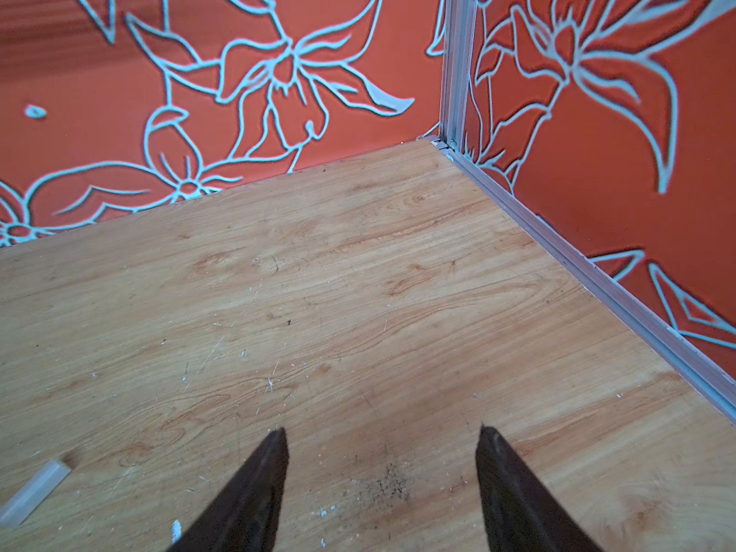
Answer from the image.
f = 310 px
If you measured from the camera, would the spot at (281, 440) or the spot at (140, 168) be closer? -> spot at (281, 440)
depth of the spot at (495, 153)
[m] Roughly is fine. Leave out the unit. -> 0.49
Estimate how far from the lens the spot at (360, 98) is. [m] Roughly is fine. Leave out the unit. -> 0.50
